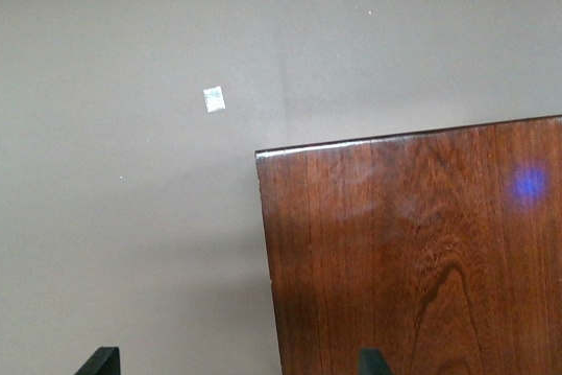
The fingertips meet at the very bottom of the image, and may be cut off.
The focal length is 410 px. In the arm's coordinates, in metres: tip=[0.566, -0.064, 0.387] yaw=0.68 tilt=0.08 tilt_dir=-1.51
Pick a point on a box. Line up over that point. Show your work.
Box: pixel (418, 285)
Where the gripper would land: (263, 244)
Offset right in the picture: about 0.131 m
Offset up in the picture: about -0.038 m
Picture right, in the arm's axes = (cos(yaw), sin(yaw)) = (cos(0.68), sin(0.68)) = (0.778, 0.629)
Picture up, in the arm's axes = (-sin(yaw), cos(yaw)) = (-0.629, 0.778)
Move = offset right * picture right + offset up * picture up = 0.131 * (0.778, 0.629) + (-0.038) * (-0.629, 0.778) = (0.126, 0.053) m
Goal = tip + move = (0.566, -0.064) + (0.126, 0.053) = (0.692, -0.011) m
Length of the move = sqrt(0.126^2 + 0.053^2) = 0.137 m
Already lined up (within 0.02 m)? 0.137 >= 0.02, so no
